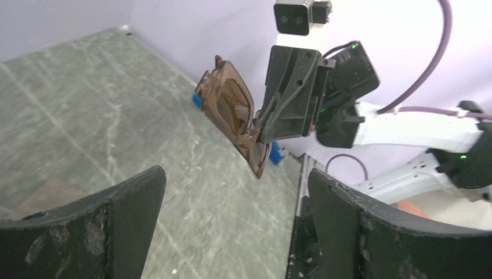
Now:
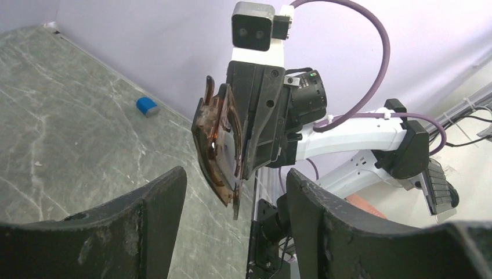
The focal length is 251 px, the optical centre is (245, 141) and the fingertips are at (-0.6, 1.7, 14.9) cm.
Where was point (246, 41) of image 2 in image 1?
[288, 27]
